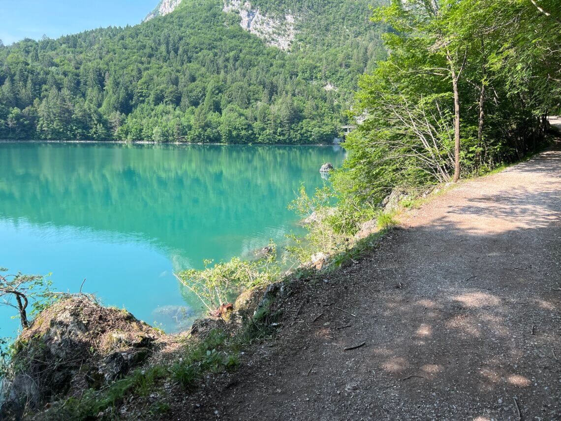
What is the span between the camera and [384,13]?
11.8 meters

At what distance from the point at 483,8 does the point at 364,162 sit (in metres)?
6.63

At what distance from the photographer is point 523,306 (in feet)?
13.9

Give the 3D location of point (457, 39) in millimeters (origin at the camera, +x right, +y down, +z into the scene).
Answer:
(5554, -5361, 10633)

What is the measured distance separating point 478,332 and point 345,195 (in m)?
12.0

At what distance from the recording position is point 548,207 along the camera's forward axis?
818 cm

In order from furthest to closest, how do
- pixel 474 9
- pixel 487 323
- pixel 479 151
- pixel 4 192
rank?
pixel 4 192, pixel 479 151, pixel 474 9, pixel 487 323

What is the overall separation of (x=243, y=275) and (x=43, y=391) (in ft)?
22.7

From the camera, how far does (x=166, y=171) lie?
56875mm

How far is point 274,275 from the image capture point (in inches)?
422

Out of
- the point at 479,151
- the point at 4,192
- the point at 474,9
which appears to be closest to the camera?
the point at 474,9

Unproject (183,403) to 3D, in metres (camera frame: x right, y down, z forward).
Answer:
(-0.96, 1.91, 3.37)

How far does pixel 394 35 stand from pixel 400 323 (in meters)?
12.1

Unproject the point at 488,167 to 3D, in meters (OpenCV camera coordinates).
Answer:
(8.17, -1.68, 13.35)

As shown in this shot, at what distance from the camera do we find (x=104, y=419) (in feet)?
11.3

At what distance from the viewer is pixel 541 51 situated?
428 inches

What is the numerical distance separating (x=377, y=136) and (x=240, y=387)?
12.8 meters

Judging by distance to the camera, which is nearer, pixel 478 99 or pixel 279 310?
pixel 279 310

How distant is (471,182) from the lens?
11.4m

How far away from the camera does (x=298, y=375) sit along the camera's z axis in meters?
3.60

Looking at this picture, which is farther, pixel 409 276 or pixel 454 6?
pixel 454 6

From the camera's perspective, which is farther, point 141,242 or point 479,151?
point 141,242

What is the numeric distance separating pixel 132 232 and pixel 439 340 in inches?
1025
